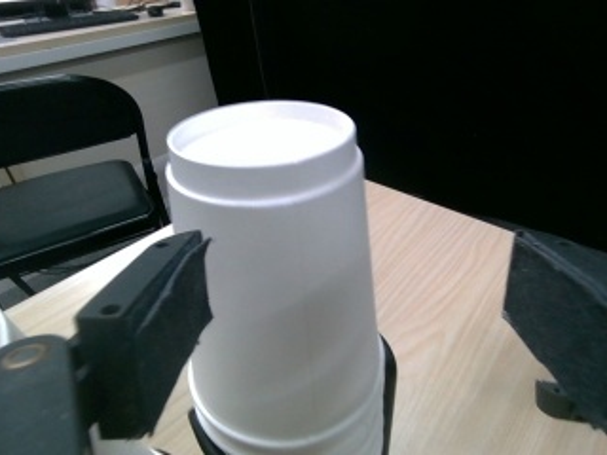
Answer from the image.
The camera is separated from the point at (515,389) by 32.3 centimetres.
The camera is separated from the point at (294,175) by 11.2 centimetres.
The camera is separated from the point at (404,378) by 33.9 centimetres.
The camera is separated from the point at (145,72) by 154.3 centimetres.
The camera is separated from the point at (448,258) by 45.7 centimetres.
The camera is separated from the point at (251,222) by 11.5 centimetres.
